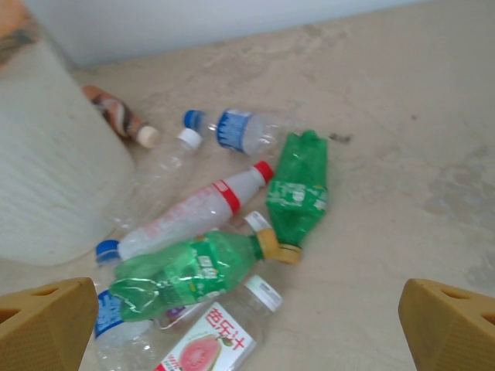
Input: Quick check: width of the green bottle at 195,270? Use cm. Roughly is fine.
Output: 6 cm.
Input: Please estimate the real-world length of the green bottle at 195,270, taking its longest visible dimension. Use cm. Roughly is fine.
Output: 16 cm.
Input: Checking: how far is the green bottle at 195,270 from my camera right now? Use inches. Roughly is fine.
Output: 11 in.
